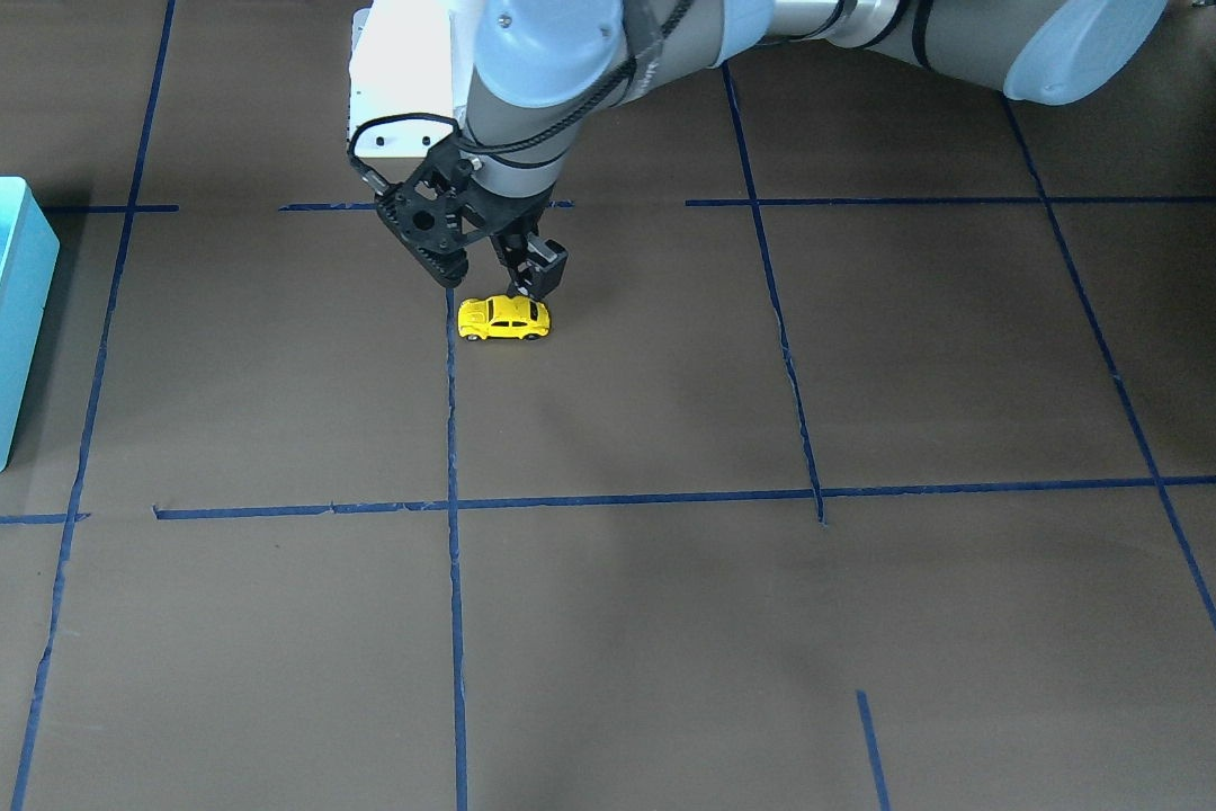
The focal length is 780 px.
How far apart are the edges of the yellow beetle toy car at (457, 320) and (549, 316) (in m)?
0.108
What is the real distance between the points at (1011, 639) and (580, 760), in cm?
46.6
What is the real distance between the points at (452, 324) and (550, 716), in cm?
44.4
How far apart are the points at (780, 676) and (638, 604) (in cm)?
15.4
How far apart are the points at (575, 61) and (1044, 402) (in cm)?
80.1
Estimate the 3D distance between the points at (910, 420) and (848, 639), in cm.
27.2
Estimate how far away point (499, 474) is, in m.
0.849
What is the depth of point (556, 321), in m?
0.928
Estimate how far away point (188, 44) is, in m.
1.084
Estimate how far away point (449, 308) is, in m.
0.929
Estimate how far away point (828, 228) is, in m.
1.010
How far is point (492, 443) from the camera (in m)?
0.863
